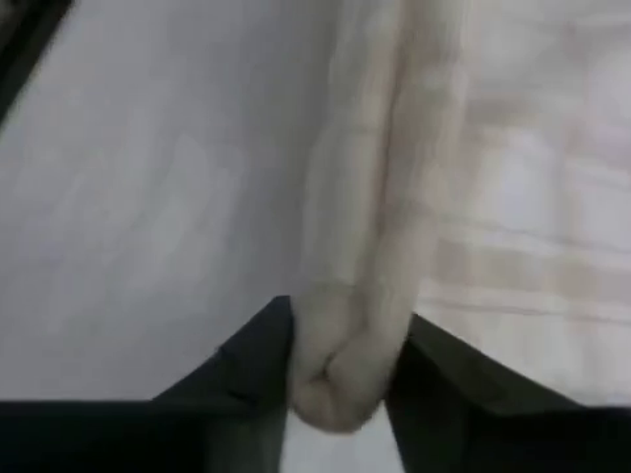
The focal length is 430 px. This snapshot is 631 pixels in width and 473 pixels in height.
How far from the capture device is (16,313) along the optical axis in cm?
13.6

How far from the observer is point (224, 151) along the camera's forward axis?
0.565 ft

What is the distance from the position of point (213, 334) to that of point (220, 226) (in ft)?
0.14

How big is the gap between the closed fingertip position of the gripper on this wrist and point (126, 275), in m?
0.08

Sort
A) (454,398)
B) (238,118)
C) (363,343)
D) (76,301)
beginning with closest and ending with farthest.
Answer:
(454,398), (363,343), (76,301), (238,118)

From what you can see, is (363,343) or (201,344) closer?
(363,343)

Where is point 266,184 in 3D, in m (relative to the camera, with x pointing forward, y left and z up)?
(0.176, 0.021, 0.021)

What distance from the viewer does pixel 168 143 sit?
0.16 m

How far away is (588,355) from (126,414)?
0.786ft

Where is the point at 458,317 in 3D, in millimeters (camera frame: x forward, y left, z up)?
(193, -63, -36)

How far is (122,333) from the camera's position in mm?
147

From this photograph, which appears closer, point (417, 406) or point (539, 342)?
point (417, 406)

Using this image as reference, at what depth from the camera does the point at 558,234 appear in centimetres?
22.3

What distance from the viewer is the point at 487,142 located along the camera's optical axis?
21.4 cm

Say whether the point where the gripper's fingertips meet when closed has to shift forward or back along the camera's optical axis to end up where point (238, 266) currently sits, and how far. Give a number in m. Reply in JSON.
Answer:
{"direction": "forward", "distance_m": 0.056}

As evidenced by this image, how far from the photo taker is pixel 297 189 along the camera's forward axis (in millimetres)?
180

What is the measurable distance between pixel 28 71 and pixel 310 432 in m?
0.17

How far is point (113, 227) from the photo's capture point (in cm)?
15.2

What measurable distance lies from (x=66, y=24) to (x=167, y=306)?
115 millimetres

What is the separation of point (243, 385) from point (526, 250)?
189 millimetres

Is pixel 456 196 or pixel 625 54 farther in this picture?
pixel 625 54

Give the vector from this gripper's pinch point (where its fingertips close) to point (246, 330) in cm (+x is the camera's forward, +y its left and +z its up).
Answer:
(-2.8, 1.9, 0.1)

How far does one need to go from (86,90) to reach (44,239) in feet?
0.19

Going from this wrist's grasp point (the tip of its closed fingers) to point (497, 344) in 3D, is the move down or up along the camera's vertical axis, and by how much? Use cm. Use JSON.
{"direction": "down", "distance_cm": 3.0}

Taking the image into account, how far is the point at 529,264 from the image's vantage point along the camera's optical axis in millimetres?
211

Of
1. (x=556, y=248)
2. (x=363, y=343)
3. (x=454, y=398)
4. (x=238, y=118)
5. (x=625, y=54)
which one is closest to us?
(x=454, y=398)

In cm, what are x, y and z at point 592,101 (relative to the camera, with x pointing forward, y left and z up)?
(25.1, -15.8, 7.7)
